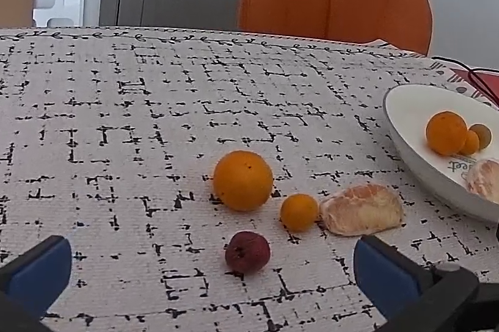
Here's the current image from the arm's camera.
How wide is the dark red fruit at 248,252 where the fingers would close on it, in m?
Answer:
0.025 meters
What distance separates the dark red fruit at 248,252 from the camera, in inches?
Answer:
9.6 inches
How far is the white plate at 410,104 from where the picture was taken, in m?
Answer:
0.422 meters
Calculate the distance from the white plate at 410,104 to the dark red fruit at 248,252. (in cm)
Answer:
26.8 centimeters
